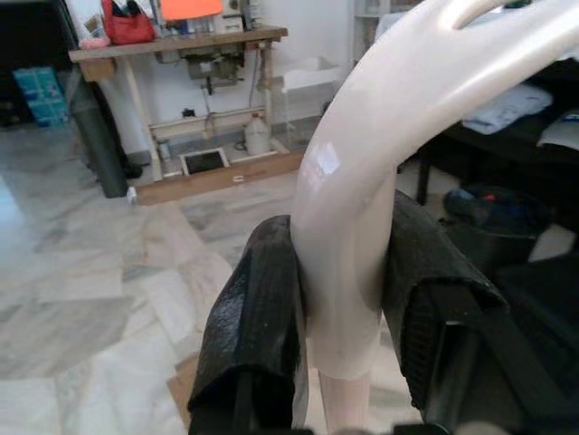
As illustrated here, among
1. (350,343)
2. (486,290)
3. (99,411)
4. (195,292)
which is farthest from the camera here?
(195,292)

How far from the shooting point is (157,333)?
41.77 inches

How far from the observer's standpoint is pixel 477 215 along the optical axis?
3.334 feet

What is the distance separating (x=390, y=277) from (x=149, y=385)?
40.56 inches

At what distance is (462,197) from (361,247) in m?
1.150

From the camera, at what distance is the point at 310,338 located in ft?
0.300

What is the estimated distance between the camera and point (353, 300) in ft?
0.249

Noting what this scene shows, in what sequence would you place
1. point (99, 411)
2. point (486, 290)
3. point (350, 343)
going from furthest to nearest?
point (99, 411) > point (350, 343) > point (486, 290)

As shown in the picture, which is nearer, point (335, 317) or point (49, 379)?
point (335, 317)

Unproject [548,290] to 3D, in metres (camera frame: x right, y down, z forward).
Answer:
(0.594, 0.177, 0.838)

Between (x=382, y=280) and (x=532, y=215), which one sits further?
(x=532, y=215)

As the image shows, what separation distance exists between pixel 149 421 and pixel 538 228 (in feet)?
3.581

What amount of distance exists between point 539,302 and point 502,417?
0.944 m

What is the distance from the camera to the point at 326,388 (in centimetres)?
11.5

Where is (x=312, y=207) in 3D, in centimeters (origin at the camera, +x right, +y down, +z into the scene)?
(0.4, -0.1, 6.5)

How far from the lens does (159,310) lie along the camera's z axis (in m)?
1.138

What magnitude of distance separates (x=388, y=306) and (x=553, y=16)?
2.28 inches

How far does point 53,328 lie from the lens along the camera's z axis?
1.100 meters

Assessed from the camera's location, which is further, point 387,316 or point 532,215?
point 532,215

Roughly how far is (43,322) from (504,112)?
1.534m

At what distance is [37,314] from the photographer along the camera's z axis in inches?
45.46

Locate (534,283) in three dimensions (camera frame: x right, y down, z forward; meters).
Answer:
(0.567, 0.162, 0.848)

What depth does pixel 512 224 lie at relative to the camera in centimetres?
99.1
